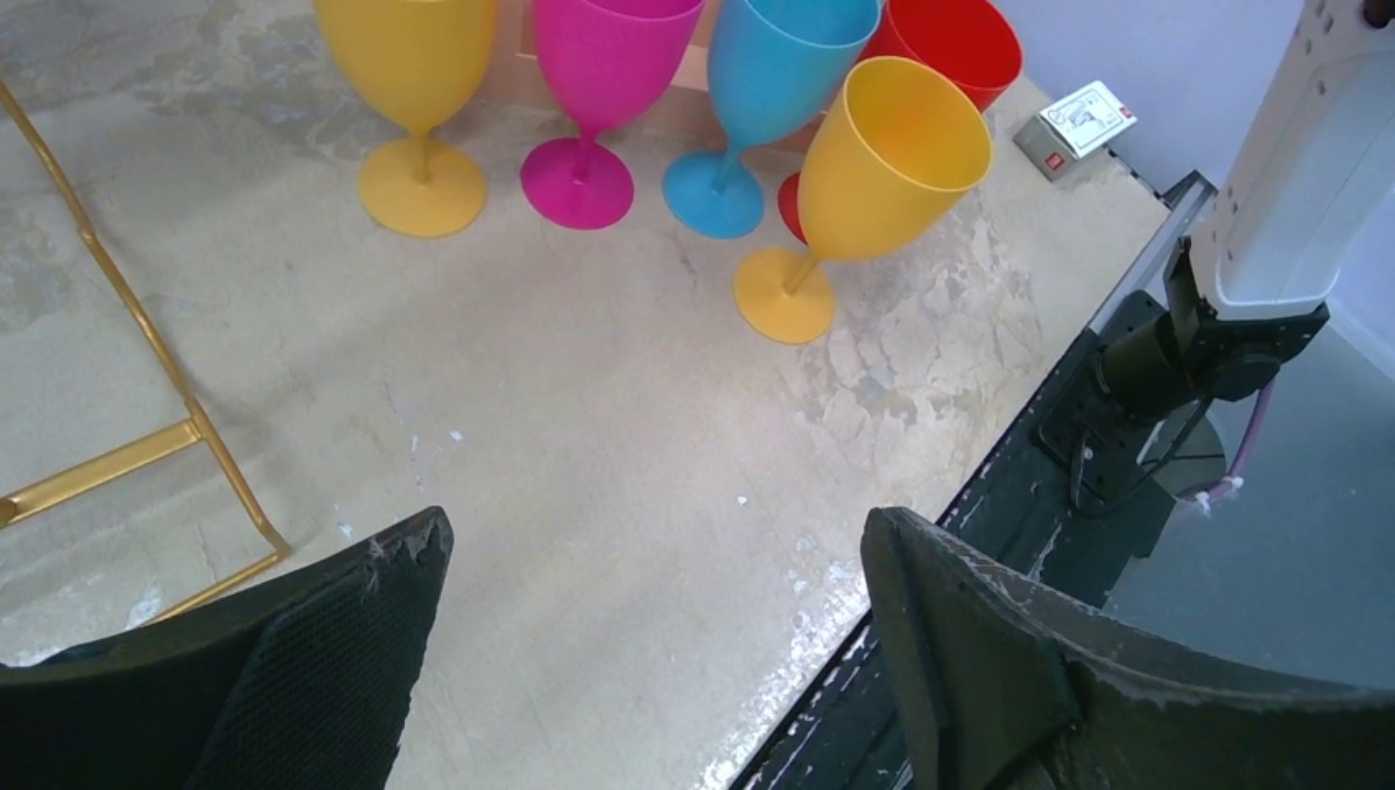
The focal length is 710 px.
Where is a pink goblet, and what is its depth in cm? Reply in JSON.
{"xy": [612, 41], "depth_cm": 32.4}
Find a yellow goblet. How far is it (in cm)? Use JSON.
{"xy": [864, 206], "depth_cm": 34.8}
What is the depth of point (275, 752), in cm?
8.8
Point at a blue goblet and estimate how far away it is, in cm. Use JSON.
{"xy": [787, 45], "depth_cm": 34.2}
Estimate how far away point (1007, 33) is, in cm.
39.3
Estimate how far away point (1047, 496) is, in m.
0.476
